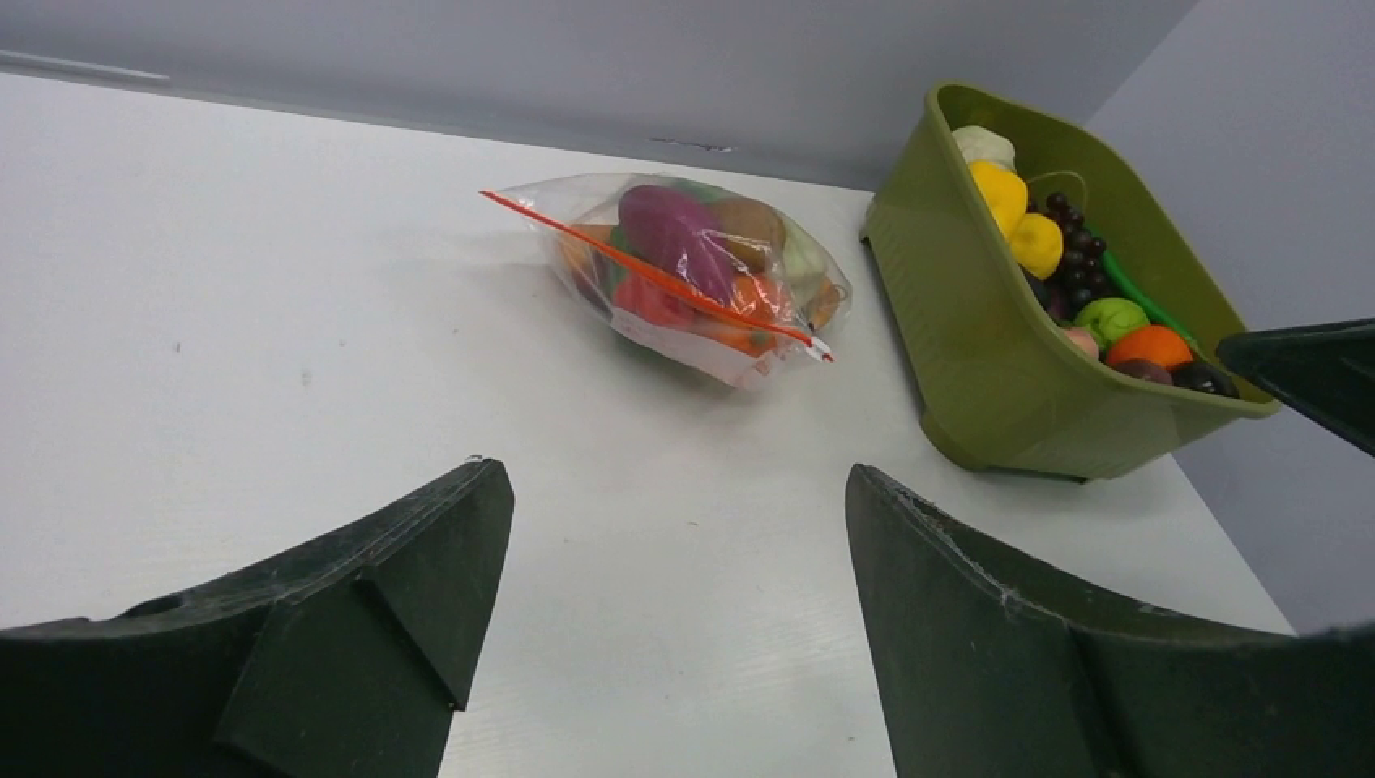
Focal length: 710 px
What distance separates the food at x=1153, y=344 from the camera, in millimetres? I'd estimate 630 mm.
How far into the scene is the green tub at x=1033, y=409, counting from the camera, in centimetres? 54.1 cm, roughly.
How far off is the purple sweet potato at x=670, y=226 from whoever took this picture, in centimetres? It's 45.4 cm away.
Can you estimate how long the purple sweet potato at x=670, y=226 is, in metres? Looks like 0.089 m.
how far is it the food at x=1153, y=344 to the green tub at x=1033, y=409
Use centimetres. Approximately 18.6 cm.
